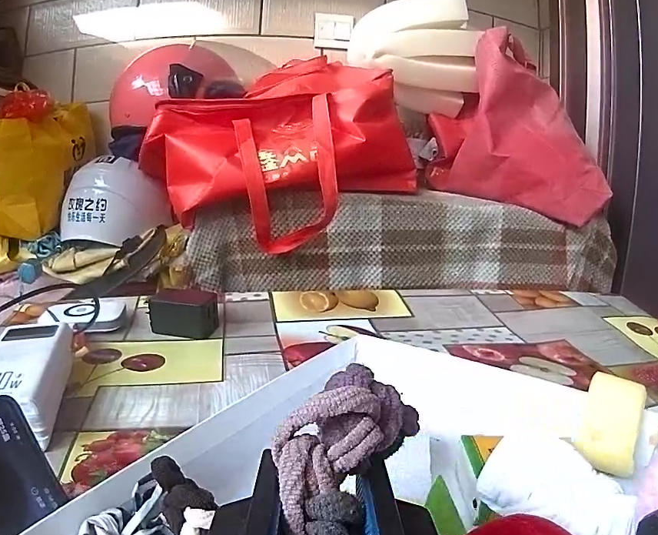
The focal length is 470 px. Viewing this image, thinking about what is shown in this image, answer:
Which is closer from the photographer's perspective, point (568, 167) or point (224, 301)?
point (224, 301)

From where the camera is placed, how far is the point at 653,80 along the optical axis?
0.697 m

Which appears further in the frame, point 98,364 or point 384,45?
point 384,45

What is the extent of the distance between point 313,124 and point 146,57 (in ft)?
1.156

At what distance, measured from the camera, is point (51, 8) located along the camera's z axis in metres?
0.837

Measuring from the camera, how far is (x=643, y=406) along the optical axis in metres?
0.242

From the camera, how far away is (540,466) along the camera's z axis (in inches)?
6.02

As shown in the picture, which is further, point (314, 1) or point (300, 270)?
point (314, 1)

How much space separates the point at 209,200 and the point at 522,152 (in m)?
0.486

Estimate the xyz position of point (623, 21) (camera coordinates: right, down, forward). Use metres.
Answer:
(0.569, -0.517, 0.715)

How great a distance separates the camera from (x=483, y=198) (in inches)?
29.72

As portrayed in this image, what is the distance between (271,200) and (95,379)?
0.386 m

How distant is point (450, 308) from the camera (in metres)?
0.561

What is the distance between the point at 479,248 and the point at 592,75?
48.7 centimetres

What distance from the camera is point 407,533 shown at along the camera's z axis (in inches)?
3.12

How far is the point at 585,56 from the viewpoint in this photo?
81.9 centimetres

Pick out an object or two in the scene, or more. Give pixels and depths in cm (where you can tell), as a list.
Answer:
- knotted purple hair tie (326, 467)
- white tray (236, 429): 24.7 cm

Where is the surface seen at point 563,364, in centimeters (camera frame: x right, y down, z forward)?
(23.5, 8.8, 42.5)
